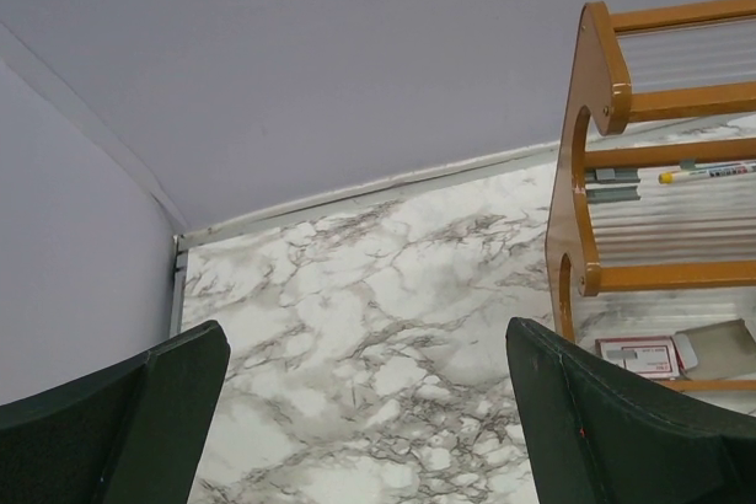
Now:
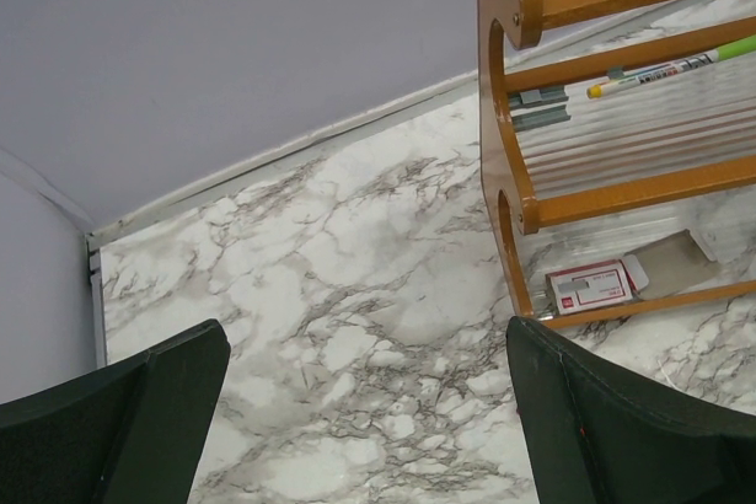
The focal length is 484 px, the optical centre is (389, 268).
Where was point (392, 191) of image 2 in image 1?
[460, 240]
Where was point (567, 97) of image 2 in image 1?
[639, 179]
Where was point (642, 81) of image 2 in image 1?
[712, 175]
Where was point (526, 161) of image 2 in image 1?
[595, 231]
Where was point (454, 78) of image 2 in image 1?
[531, 146]
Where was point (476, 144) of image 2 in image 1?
[545, 209]
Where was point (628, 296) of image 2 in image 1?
[675, 373]
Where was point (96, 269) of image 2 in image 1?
[181, 267]
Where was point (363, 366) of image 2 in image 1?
[409, 396]
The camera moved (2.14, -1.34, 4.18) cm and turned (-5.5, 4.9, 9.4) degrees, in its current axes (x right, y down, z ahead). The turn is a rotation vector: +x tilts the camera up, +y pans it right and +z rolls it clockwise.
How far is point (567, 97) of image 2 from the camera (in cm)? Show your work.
In image 1: (639, 179)
Lens distortion: small
With the camera's turn undone = (639, 179) rotated by (5.5, -4.9, -9.4) degrees = (573, 98)
Disparity in x = 573 - 567 = 6 px, too small to triangulate
Estimated depth ≈ 38.1 cm
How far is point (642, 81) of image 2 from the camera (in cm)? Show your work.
In image 1: (712, 175)
Lens distortion: small
With the camera's turn undone = (712, 175) rotated by (5.5, -4.9, -9.4) degrees = (641, 84)
Disparity in y = 84 - 81 = 3 px, too small to triangulate
Estimated depth ≈ 36.8 cm
